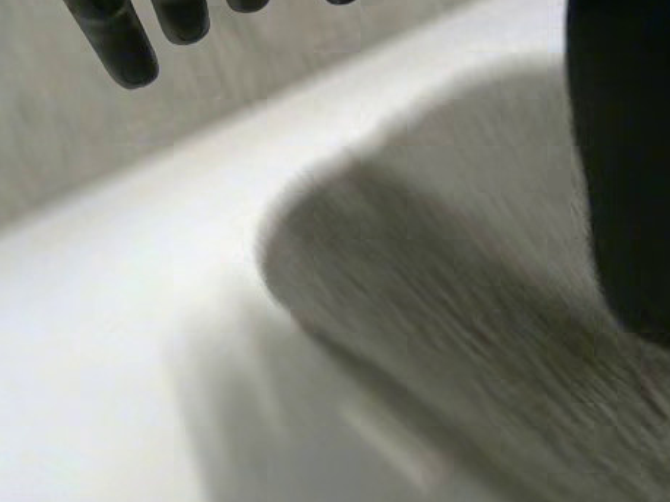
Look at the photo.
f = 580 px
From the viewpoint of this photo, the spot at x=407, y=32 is 716 mm away.
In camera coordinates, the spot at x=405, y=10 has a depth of 710 mm.
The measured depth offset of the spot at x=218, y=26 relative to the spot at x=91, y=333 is 216 mm.
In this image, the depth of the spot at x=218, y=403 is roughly 336 mm.
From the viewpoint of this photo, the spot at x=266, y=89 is 674 mm away.
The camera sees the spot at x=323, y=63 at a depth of 690 mm.
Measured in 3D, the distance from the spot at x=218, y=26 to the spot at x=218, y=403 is 449 mm.
